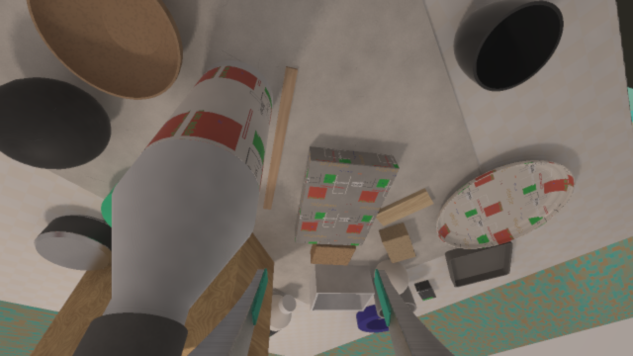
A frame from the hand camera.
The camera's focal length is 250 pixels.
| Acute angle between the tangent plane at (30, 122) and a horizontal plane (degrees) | 38 |
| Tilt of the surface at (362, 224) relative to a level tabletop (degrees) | 0 |
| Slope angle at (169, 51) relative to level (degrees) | 38 |
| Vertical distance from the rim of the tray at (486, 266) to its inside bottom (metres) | 0.012 |
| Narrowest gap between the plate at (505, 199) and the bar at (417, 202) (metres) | 0.011 |
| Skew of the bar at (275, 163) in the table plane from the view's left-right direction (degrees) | 76 |
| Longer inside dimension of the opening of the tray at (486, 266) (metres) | 0.115 |
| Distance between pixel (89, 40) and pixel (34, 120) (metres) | 0.070 |
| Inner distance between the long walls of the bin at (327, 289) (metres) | 0.064 |
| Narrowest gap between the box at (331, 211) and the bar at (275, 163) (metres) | 0.028 |
